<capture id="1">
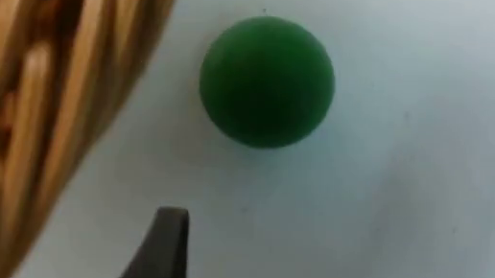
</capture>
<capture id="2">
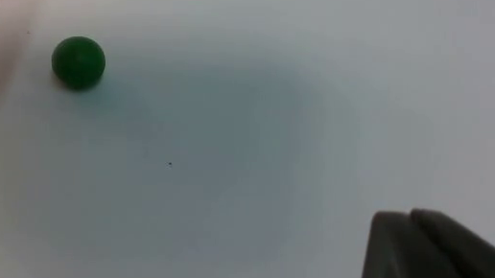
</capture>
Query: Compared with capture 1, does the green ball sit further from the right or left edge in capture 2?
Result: Right.
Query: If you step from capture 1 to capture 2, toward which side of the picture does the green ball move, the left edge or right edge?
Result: Left edge.
